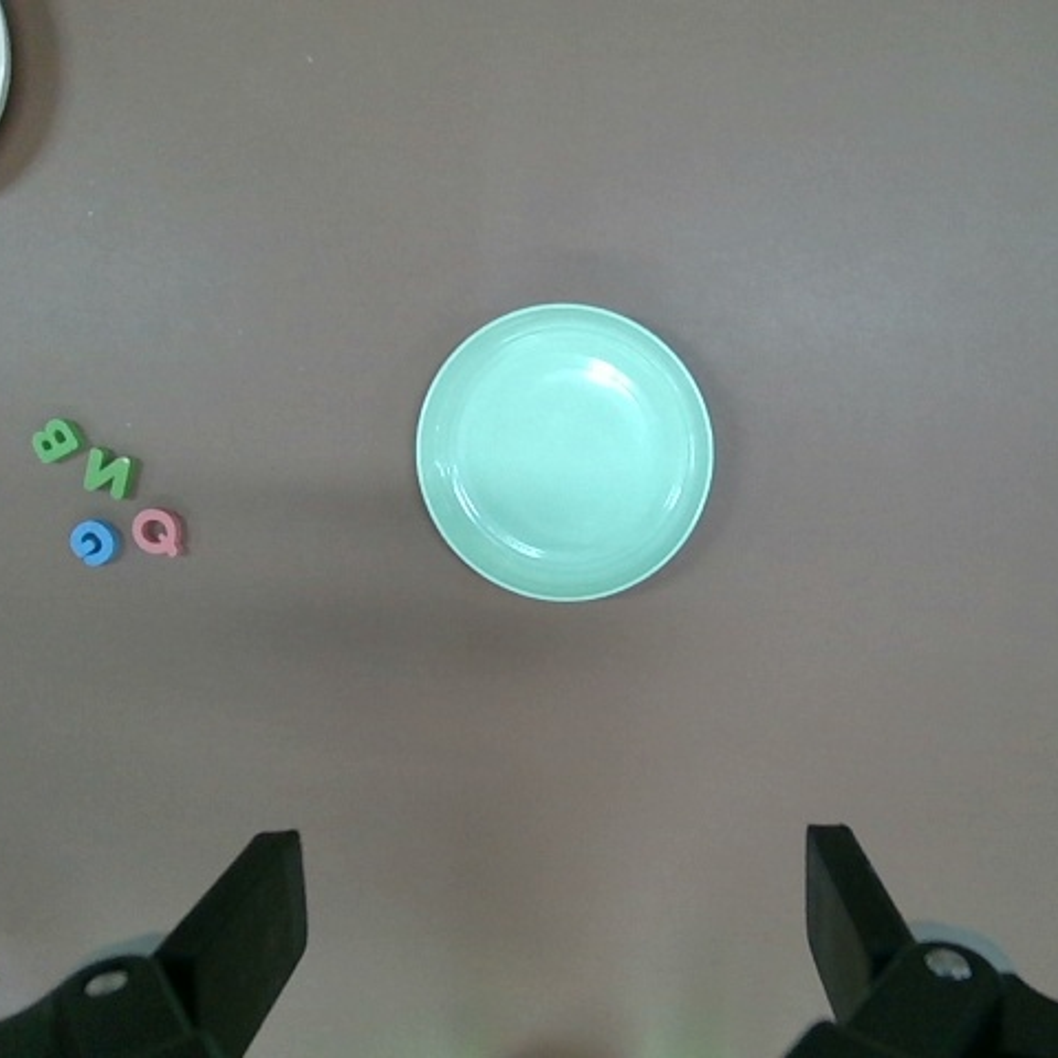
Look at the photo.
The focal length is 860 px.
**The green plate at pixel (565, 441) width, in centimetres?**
19.8 centimetres or so.

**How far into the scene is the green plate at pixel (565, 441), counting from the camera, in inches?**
I'd estimate 23.2 inches.

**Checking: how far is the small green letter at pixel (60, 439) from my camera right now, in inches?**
Estimated at 23.8 inches.

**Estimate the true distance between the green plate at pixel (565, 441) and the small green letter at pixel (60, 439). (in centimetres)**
36.2 centimetres or so.

